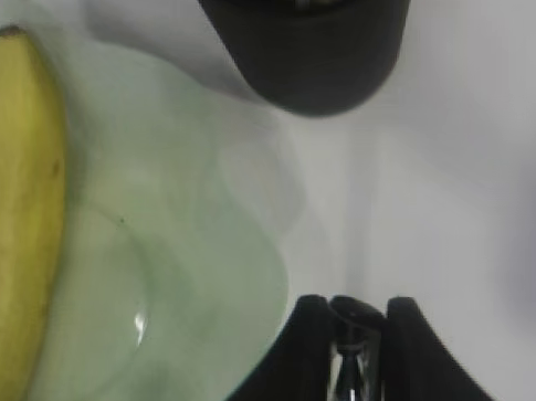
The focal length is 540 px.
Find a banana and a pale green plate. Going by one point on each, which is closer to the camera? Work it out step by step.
Banana: pixel (20, 224), depth: about 20.5 cm
Pale green plate: pixel (170, 313), depth: about 23.7 cm
Comparison: 20.5 < 23.7
Closer to the camera: banana
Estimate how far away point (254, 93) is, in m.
0.250
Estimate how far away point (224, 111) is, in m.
0.248
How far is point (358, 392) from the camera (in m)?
0.112
